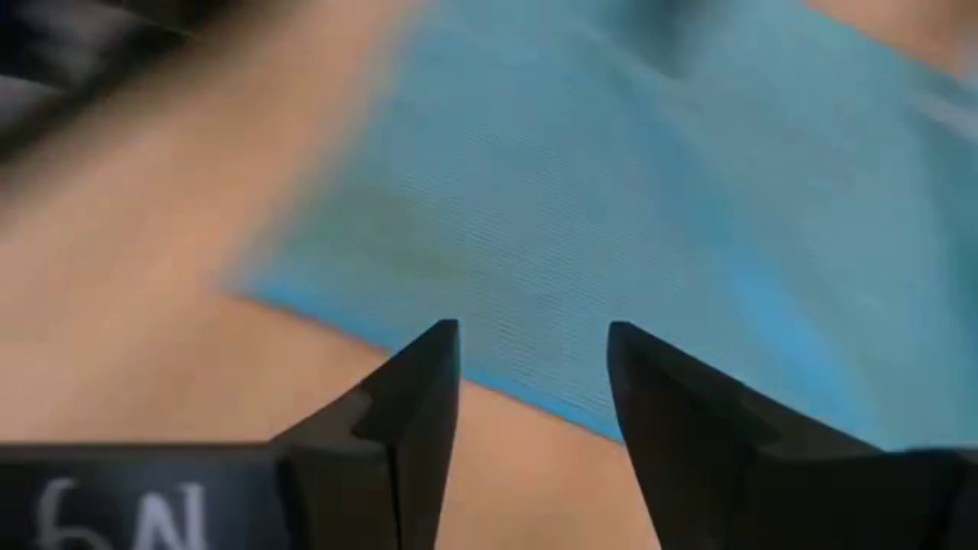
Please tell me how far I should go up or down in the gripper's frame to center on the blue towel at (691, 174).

Up: 2.1 cm.

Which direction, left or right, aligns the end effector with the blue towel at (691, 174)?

Right.

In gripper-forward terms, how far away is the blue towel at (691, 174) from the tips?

Approx. 12.7 cm.

